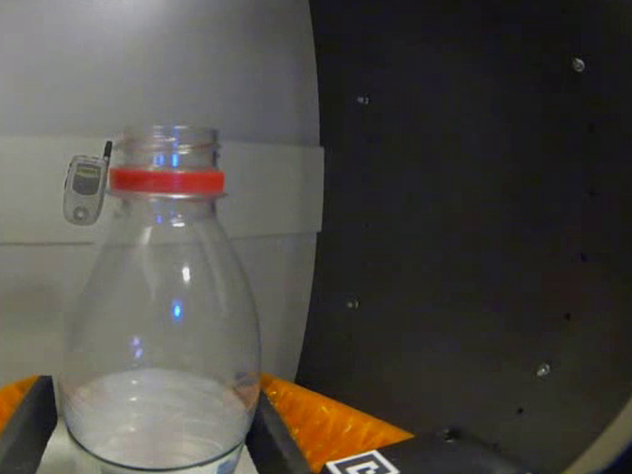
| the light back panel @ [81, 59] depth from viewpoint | 0.20 m |
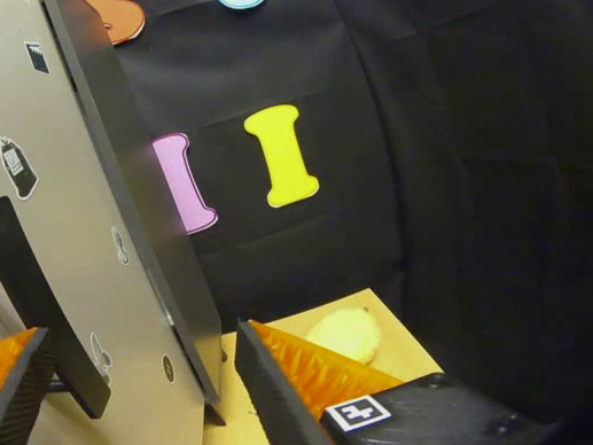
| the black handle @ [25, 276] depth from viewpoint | 0.13 m |
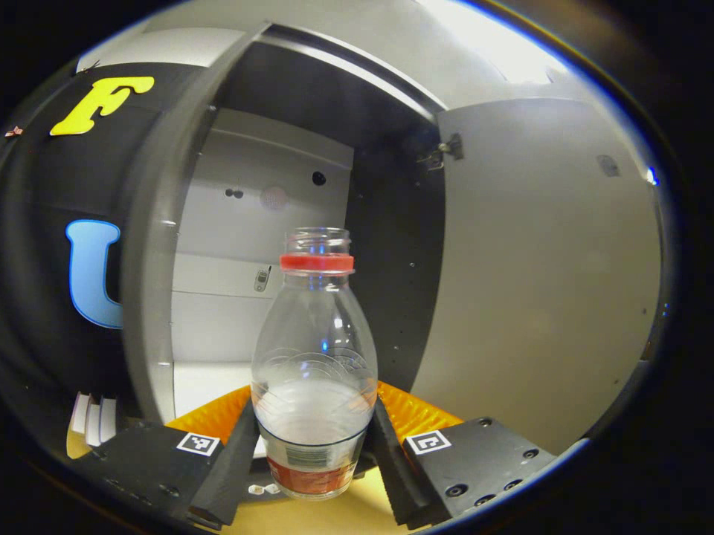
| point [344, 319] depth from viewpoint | 0.09 m |
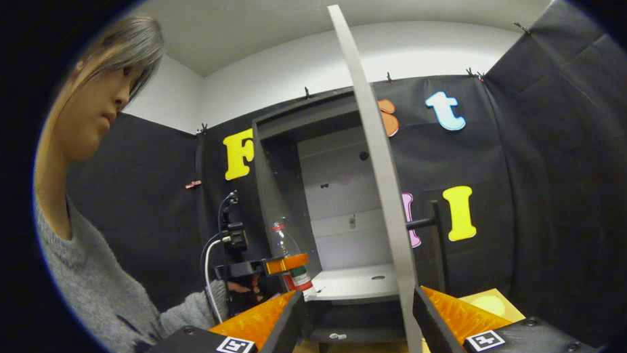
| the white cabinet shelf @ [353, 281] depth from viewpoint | 0.59 m |
